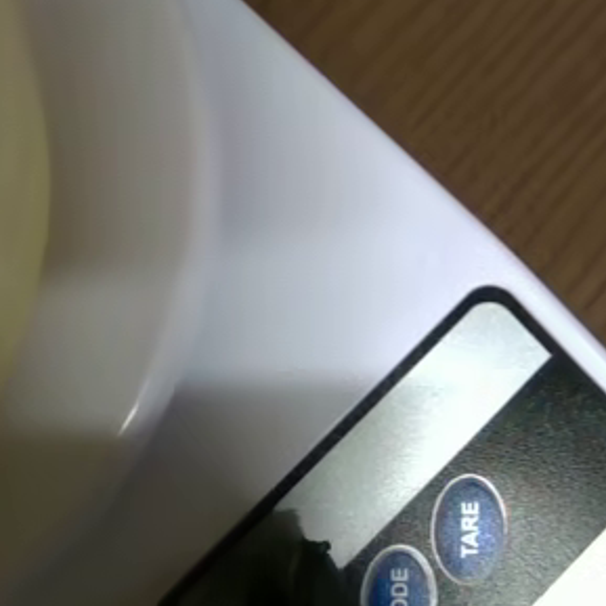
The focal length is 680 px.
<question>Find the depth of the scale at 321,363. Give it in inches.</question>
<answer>3.9 inches</answer>
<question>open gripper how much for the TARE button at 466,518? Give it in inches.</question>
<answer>0.4 inches</answer>
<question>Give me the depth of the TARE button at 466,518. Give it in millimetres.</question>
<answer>98 millimetres</answer>
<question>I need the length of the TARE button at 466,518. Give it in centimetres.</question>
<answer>1.5 centimetres</answer>
